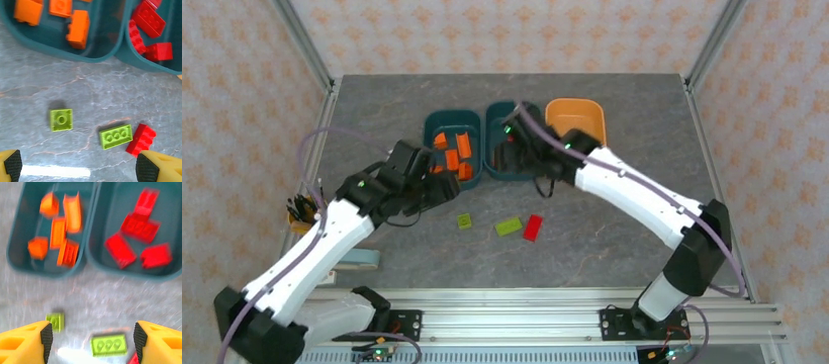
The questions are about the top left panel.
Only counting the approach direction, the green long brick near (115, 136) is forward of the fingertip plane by 17.4 centimeters.
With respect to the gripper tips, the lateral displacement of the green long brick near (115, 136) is 6.9 centimeters right.
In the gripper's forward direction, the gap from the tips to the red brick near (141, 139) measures 17.9 centimeters.
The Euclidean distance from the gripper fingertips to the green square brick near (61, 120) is 15.9 centimeters.
